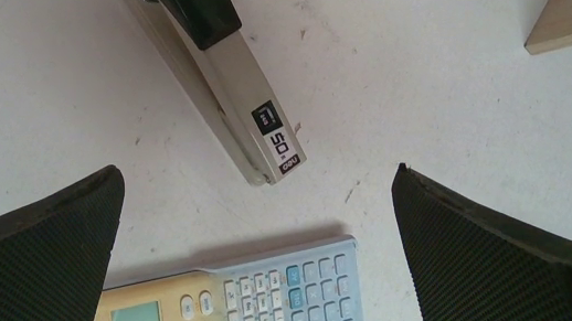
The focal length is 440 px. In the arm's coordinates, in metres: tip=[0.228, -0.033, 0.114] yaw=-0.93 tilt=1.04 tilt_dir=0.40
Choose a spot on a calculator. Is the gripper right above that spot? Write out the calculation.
Calculator: pixel (241, 317)
Going straight down, the gripper lands at: (188, 175)
Error right in the picture ≈ 0.027 m
Error up in the picture ≈ -0.076 m
Picture right, in the arm's axes = (cos(yaw), sin(yaw)) = (cos(-0.93), sin(-0.93)) = (0.598, -0.802)
Picture up, in the arm's axes = (-sin(yaw), cos(yaw)) = (0.802, 0.598)
Move = error right × picture right + error up × picture up = 0.027 × (0.598, -0.802) + (-0.076) × (0.802, 0.598) = (-0.045, -0.067) m
Target = tip + move = (0.228, -0.033) + (-0.045, -0.067) = (0.183, -0.100) m
Length of the move = √((-0.045)² + (-0.067)²) = 0.081 m
Lined up (within 0.02 m)? 0.081 ≥ 0.02, so no
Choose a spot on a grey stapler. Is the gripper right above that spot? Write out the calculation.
Grey stapler: pixel (208, 59)
Going straight down, the gripper lands at: (188, 175)
Error right in the picture ≈ -0.002 m
Error up in the picture ≈ 0.056 m
Picture right, in the arm's axes = (cos(yaw), sin(yaw)) = (cos(-0.93), sin(-0.93)) = (0.598, -0.802)
Picture up, in the arm's axes = (-sin(yaw), cos(yaw)) = (0.802, 0.598)
Move = error right × picture right + error up × picture up = -0.002 × (0.598, -0.802) + 0.056 × (0.802, 0.598) = (0.044, 0.035) m
Target = tip + move = (0.228, -0.033) + (0.044, 0.035) = (0.272, 0.002) m
Length of the move = √(0.044² + 0.035²) = 0.056 m
Lined up (within 0.02 m)? 0.056 ≥ 0.02, so no
